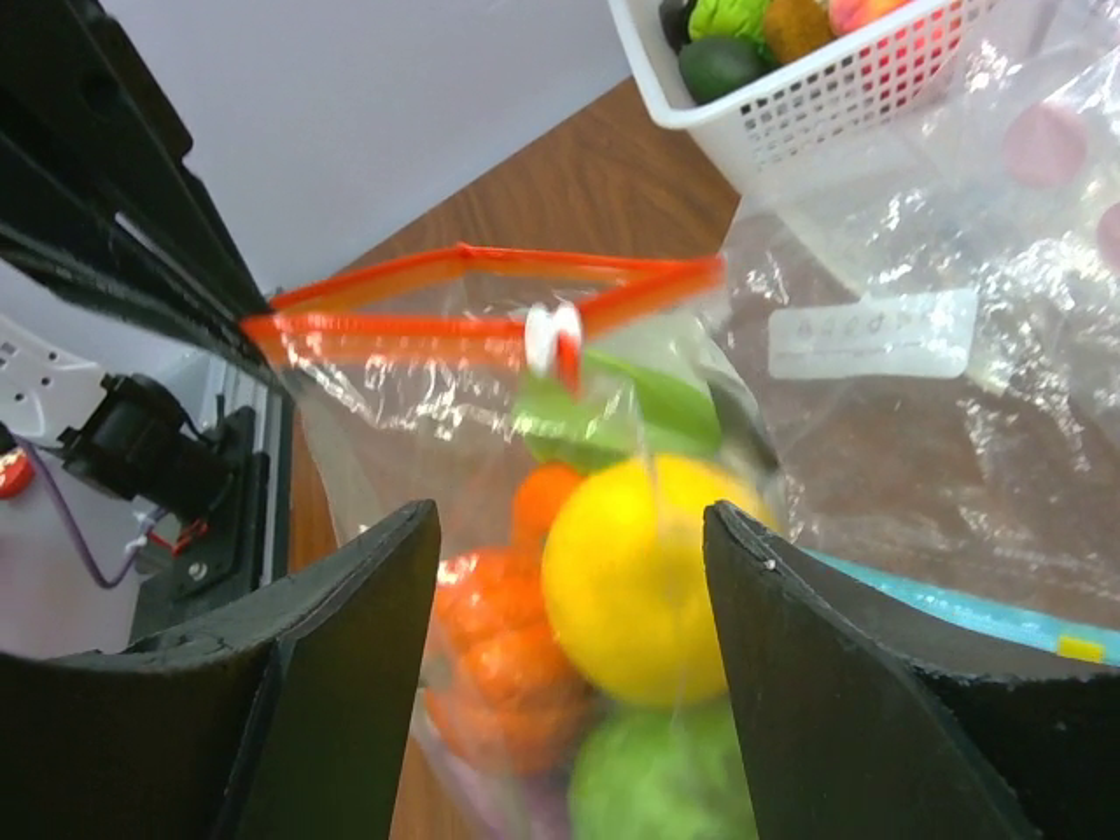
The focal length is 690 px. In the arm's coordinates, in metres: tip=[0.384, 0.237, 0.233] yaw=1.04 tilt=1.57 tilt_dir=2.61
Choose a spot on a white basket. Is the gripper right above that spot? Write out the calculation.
White basket: pixel (865, 77)
Where the gripper would land: (788, 754)
Error right in the image ≈ 0.135 m
Error up in the image ≈ 0.346 m
Image right, in the arm's axes = (cos(yaw), sin(yaw)) = (cos(1.04), sin(1.04)) = (0.506, 0.862)
Image up, in the arm's axes = (-sin(yaw), cos(yaw)) = (-0.862, 0.506)
Move = error right · image right + error up · image up = 0.135 · (0.506, 0.862) + 0.346 · (-0.862, 0.506) = (-0.230, 0.291) m
New position = tip + move = (0.384, 0.237) + (-0.230, 0.291) = (0.154, 0.528) m
Length of the move = √((-0.230)² + 0.291²) = 0.371 m
Lined up (within 0.02 m)? 0.371 ≥ 0.02, so no
